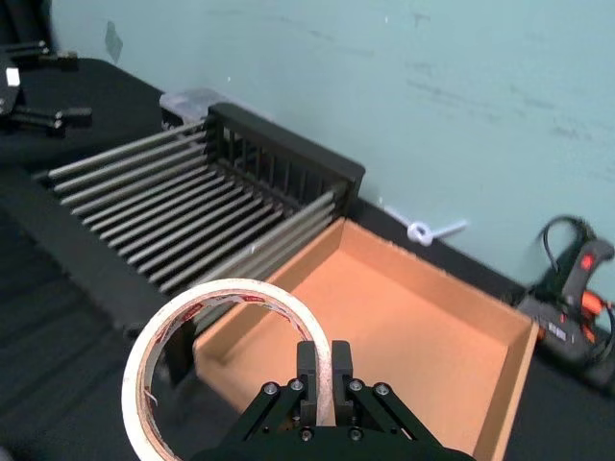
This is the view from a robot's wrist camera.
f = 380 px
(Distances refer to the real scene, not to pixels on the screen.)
Tell me how far it is between point 376,369 and point 177,416.
6.1 inches
What distance separates point 447,444 from the camera?
10.6 inches
Is point 446,70 in excess of 20 inches from the lens? (Y/N)
N
Let me know the depth of point 376,369.
12.1 inches
